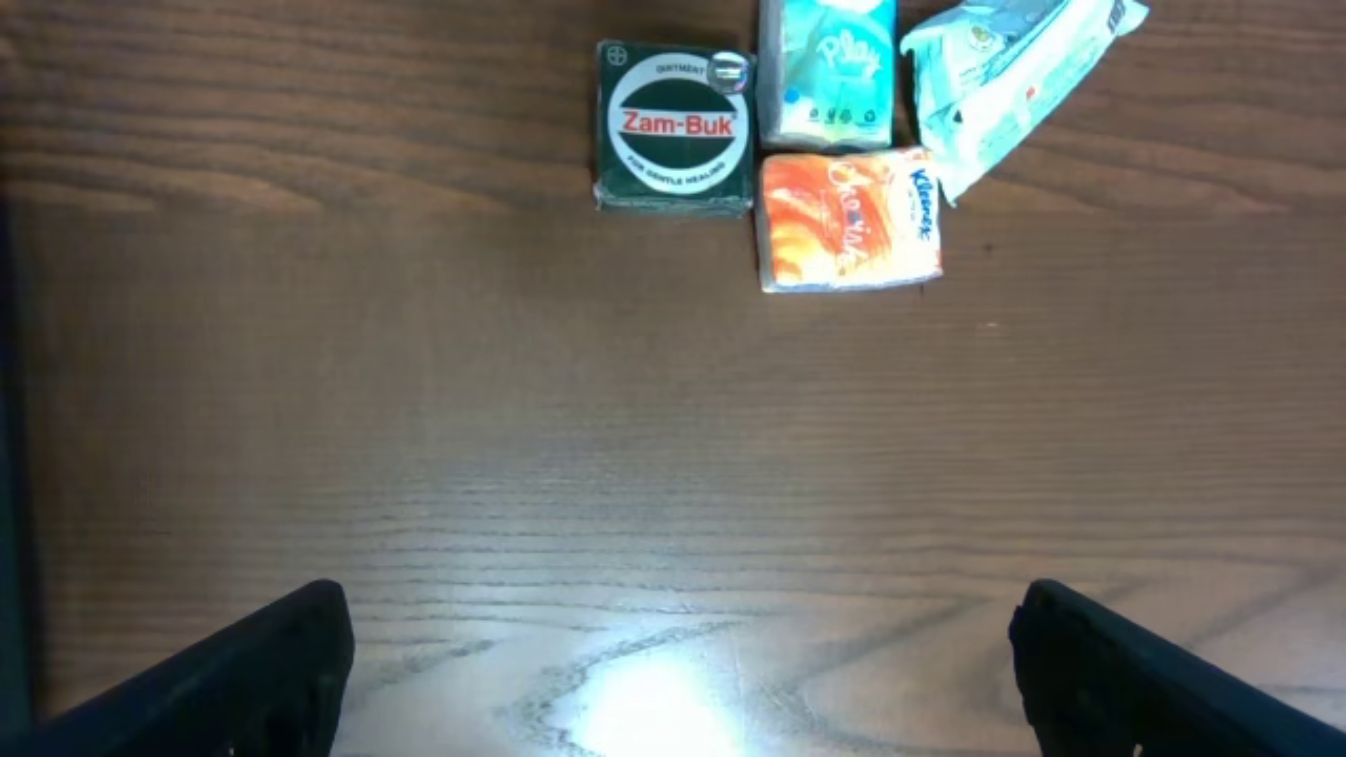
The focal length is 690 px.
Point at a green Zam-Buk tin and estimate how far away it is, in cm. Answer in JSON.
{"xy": [676, 101], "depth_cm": 26.9}
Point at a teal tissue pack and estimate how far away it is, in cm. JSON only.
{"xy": [829, 38], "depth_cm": 26.7}
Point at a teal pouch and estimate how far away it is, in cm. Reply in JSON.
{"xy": [1006, 51], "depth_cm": 26.7}
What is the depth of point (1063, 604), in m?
0.085
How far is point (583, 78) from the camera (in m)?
0.288
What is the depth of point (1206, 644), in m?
0.333
